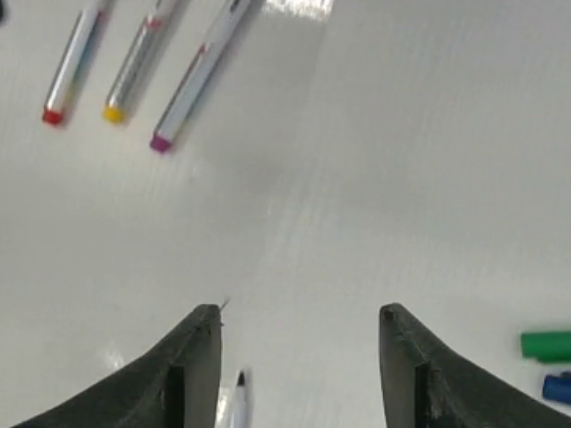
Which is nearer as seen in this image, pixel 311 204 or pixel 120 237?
pixel 311 204

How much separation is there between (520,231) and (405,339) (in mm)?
166

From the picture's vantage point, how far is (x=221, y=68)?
30.1cm

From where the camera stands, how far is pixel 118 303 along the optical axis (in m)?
0.315

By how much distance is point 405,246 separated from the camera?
27.3 cm

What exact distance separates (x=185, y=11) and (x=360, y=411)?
0.683 feet

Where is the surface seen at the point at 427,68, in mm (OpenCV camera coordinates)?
(62, -64, 272)

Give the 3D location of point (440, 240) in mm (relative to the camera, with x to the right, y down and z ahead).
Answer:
(68, 12, 269)

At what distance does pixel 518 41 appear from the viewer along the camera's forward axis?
26.1 centimetres

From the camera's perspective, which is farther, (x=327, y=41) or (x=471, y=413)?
(x=327, y=41)

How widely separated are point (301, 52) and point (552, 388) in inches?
7.22

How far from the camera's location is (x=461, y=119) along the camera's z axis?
0.267m

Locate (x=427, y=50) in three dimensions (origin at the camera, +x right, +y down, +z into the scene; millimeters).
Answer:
(62, -71, 273)

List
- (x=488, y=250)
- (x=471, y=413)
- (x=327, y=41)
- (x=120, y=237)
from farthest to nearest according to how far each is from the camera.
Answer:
1. (x=120, y=237)
2. (x=327, y=41)
3. (x=488, y=250)
4. (x=471, y=413)

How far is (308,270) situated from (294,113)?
7.3 centimetres

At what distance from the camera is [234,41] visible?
30.0 centimetres

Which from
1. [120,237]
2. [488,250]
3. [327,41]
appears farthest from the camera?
[120,237]

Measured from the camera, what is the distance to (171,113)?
11.78 inches

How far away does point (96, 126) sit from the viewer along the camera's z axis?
0.321m

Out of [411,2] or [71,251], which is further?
[71,251]

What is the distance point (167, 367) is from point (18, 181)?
0.268 metres

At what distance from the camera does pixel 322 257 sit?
0.284 metres

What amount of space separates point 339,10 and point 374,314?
0.139 metres
